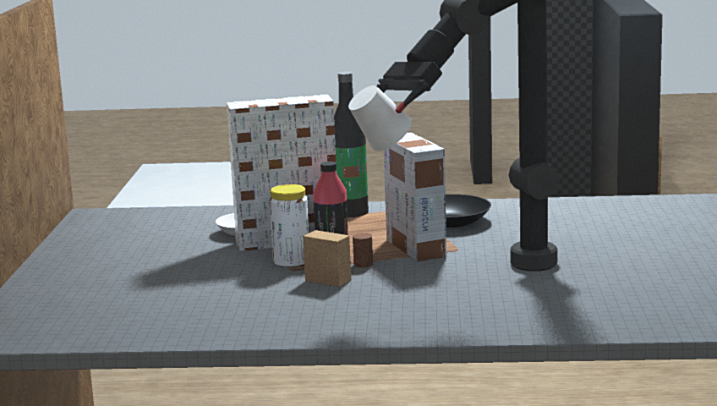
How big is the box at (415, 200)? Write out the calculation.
Actual size ≈ 24.7 cm
Opposite edges: (413, 133), (417, 260)
Apparent size = √((417 - 413)² + (260 - 133)²) = 127 px
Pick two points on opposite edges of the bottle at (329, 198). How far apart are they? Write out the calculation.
Actual size ≈ 6.1 cm
Opposite edges: (314, 199), (346, 197)
Apparent size = √((346 - 314)² + (199 - 197)²) = 32 px
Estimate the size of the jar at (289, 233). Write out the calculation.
Actual size ≈ 15.5 cm
Opposite edges: (287, 184), (291, 267)
Apparent size = √((291 - 287)² + (267 - 184)²) = 83 px
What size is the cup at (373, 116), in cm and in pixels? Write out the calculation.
Actual size ≈ 10.5 cm
Opposite edges: (354, 97), (398, 140)
Apparent size = √((398 - 354)² + (140 - 97)²) = 62 px
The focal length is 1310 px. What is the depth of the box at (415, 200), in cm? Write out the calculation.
Distance = focal length · actual size / apparent size = 1310 · 24.7 / 127 = 254.8 cm
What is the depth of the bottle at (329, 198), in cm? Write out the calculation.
Distance = focal length · actual size / apparent size = 1310 · 6.1 / 32 = 249.7 cm
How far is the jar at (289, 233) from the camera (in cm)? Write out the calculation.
Distance = focal length · actual size / apparent size = 1310 · 15.5 / 83 = 244.6 cm
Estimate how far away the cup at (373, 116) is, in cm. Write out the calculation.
Distance = focal length · actual size / apparent size = 1310 · 10.5 / 62 = 221.9 cm
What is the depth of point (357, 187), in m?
2.73
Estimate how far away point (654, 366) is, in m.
3.56
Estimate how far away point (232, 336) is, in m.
2.13
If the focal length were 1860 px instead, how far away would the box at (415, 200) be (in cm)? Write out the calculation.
Distance = focal length · actual size / apparent size = 1860 · 24.7 / 127 = 361.7 cm
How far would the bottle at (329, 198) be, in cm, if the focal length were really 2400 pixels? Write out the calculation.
Distance = focal length · actual size / apparent size = 2400 · 6.1 / 32 = 457.5 cm
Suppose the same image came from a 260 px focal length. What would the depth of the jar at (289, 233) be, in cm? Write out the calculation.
Distance = focal length · actual size / apparent size = 260 · 15.5 / 83 = 48.6 cm
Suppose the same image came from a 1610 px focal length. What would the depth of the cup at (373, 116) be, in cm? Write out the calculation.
Distance = focal length · actual size / apparent size = 1610 · 10.5 / 62 = 272.7 cm
